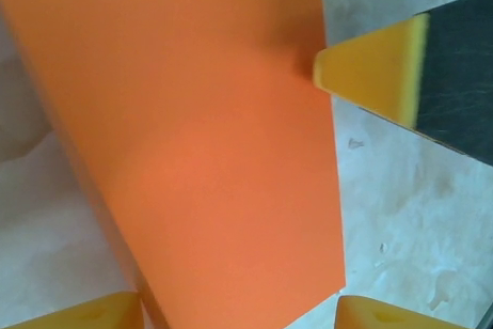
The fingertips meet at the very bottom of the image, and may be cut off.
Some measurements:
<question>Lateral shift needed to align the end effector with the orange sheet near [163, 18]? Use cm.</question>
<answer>left 2.6 cm</answer>
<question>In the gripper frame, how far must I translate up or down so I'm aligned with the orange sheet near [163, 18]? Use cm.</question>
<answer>up 5.3 cm</answer>
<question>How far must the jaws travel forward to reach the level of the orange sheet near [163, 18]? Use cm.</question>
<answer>7.6 cm</answer>
